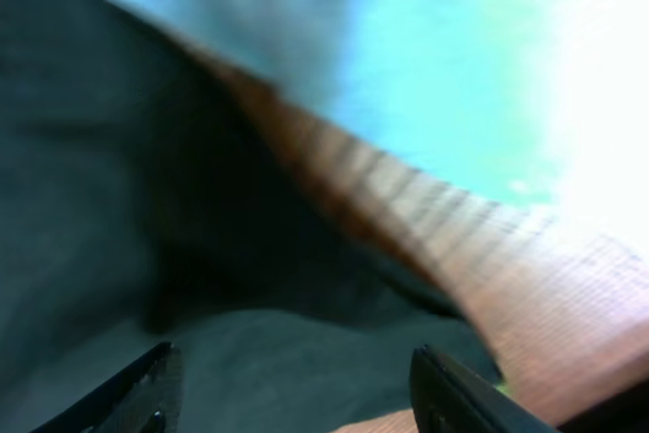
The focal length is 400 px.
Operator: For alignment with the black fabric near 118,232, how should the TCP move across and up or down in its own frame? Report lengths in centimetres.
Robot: 6.0 cm to the left, then 1.2 cm up.
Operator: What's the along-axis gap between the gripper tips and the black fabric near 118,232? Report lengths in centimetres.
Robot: Approximately 4.7 cm.
